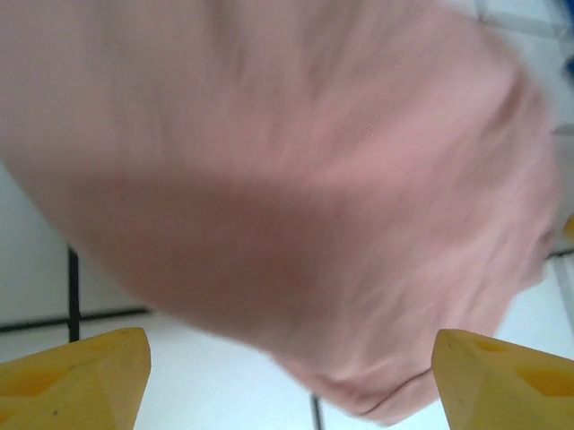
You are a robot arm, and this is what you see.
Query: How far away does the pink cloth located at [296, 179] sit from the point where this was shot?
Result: 0.186m
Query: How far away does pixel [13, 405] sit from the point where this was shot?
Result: 0.059m
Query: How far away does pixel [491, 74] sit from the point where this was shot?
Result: 0.276m
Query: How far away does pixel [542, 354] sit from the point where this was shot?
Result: 0.075m
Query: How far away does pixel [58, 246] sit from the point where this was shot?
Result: 0.146m
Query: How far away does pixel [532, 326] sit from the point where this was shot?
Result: 0.226m
